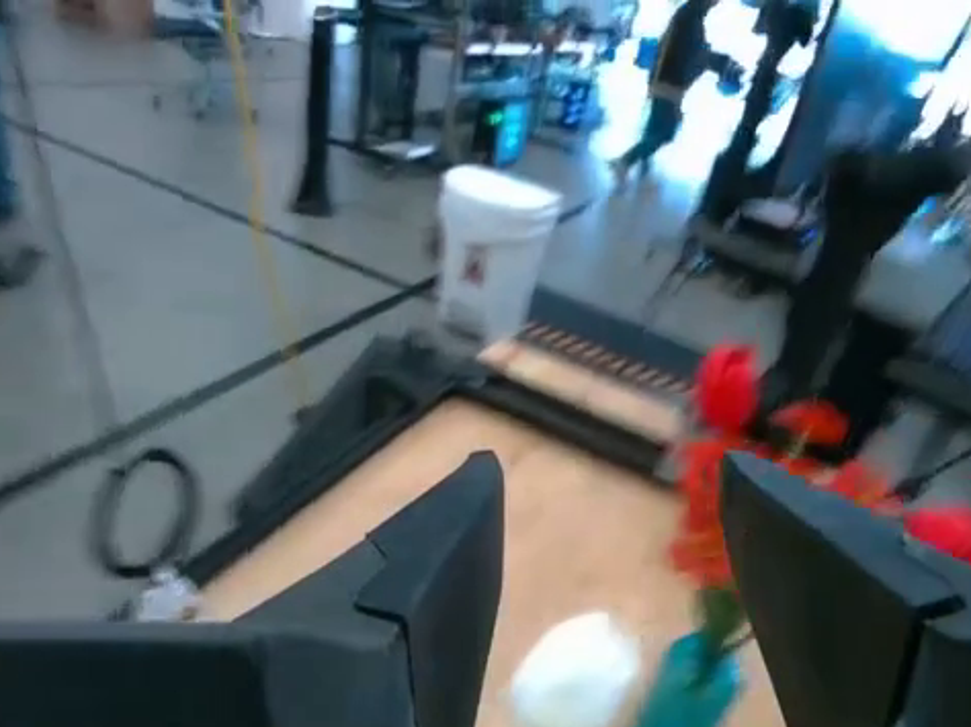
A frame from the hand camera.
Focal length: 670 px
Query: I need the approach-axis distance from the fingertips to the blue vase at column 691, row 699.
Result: 236 millimetres
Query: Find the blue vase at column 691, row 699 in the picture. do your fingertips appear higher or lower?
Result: Higher
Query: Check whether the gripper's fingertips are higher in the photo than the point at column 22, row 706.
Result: Yes
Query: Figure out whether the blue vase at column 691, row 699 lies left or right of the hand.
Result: Right
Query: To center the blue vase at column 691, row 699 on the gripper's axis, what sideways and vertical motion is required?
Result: 82 millimetres to the right; 290 millimetres down
